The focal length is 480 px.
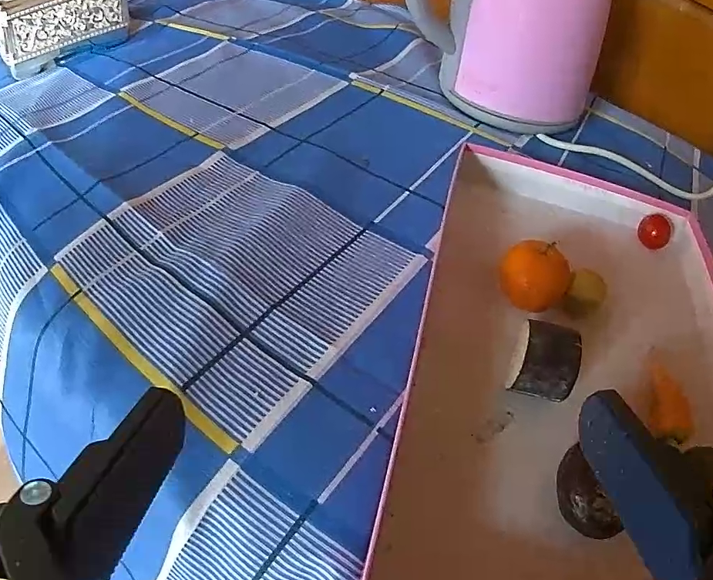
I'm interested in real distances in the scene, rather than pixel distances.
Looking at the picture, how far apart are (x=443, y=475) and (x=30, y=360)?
227 millimetres

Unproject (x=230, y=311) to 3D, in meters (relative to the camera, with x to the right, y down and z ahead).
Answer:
(-0.064, 0.012, 0.235)

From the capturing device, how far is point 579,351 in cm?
19.2

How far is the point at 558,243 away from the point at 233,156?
0.776 ft

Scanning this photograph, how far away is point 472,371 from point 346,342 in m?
0.063

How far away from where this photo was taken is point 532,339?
19.6cm

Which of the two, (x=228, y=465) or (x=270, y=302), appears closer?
(x=228, y=465)

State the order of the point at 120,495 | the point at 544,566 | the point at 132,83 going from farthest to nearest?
the point at 132,83
the point at 544,566
the point at 120,495

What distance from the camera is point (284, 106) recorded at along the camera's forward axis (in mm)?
384

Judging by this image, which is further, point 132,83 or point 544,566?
point 132,83

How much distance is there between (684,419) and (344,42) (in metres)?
0.498

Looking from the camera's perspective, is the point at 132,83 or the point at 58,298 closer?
the point at 58,298

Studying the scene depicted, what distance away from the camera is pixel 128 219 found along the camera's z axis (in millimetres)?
274

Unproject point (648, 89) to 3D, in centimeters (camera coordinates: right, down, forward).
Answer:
(34.2, -23.0, 44.1)

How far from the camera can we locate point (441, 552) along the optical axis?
0.166 m

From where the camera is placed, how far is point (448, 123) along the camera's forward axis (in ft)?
1.258

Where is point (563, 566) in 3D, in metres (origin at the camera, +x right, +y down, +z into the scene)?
(0.084, 0.118, 0.160)

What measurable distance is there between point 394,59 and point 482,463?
0.428m

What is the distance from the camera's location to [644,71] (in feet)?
1.420

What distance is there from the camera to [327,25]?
53.3cm

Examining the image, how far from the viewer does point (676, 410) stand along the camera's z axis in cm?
19.1

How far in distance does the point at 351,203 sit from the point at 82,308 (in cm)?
17.8

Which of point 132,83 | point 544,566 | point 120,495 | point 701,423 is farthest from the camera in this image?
point 132,83
